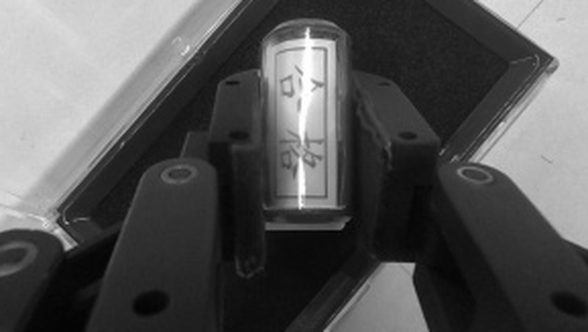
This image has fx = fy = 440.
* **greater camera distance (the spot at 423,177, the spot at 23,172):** the spot at 23,172
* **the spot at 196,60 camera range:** 132 mm
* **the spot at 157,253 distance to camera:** 61 mm
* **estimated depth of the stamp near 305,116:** 101 mm
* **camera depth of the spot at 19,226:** 147 mm
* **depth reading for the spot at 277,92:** 103 mm
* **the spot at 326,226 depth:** 106 mm
